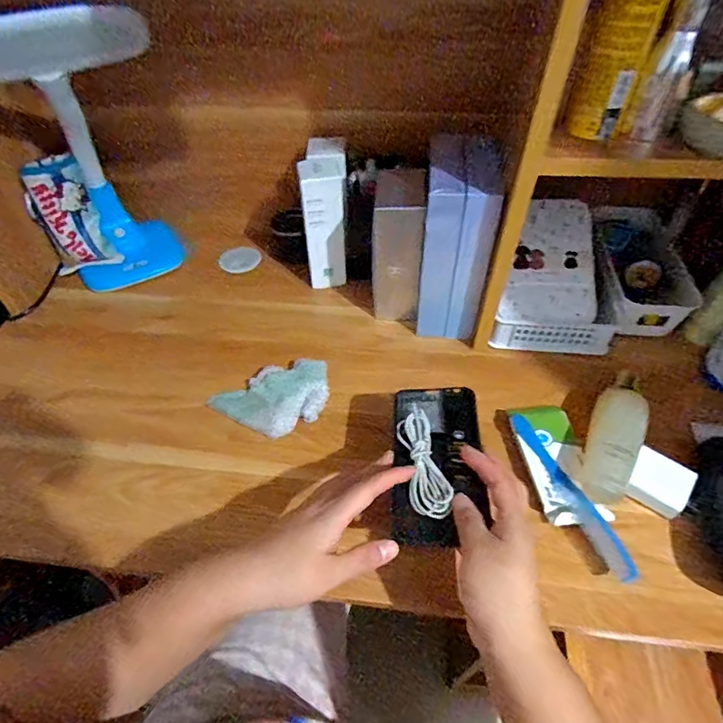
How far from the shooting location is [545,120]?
0.396 meters

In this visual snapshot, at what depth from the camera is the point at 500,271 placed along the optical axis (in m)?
0.510

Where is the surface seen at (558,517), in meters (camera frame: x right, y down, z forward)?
(0.184, 0.146, 0.443)

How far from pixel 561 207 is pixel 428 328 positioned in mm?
210

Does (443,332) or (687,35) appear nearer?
(687,35)

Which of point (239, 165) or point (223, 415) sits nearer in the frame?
point (223, 415)

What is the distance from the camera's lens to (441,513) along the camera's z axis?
15.24 inches

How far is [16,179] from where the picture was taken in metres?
0.652

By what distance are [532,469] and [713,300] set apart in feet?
0.975

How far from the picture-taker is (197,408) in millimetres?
549

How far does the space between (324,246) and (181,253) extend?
273mm

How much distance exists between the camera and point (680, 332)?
0.581 metres

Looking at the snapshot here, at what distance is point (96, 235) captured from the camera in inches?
26.94

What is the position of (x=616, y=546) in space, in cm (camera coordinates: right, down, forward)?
(22.3, 16.3, 41.6)

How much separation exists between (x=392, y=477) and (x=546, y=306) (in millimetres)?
332

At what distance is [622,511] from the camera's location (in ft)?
1.495

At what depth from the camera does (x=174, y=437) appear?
52.2cm

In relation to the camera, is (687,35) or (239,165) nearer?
(687,35)

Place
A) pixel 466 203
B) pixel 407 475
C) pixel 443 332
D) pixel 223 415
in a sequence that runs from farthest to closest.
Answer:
pixel 443 332 > pixel 223 415 > pixel 466 203 > pixel 407 475

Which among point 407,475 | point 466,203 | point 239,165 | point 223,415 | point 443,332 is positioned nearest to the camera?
point 407,475

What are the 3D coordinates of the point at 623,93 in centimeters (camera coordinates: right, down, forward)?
(21.5, -22.0, 40.4)

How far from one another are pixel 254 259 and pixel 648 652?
0.719 metres

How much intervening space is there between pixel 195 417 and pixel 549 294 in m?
0.449
